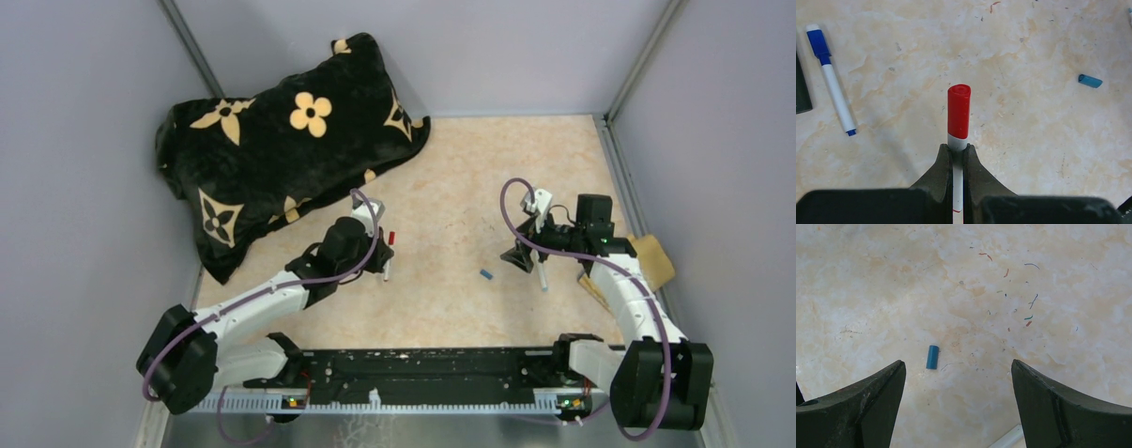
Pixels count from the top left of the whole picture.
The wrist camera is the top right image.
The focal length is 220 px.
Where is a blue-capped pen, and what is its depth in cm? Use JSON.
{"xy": [834, 86], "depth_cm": 20.7}
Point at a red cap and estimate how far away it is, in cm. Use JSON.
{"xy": [959, 111], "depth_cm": 11.7}
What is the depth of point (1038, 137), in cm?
27.5
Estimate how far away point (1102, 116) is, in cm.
30.8
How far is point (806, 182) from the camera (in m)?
0.201
